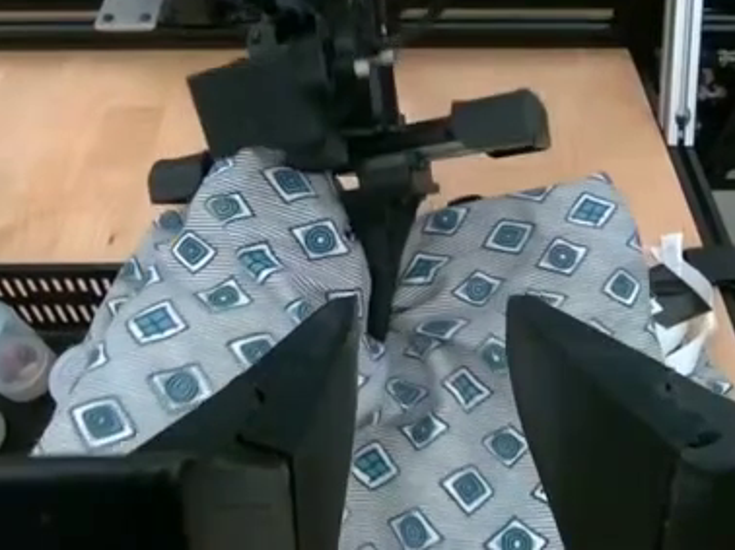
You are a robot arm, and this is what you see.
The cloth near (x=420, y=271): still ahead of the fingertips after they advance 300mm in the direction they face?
no
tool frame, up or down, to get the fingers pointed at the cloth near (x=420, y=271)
down
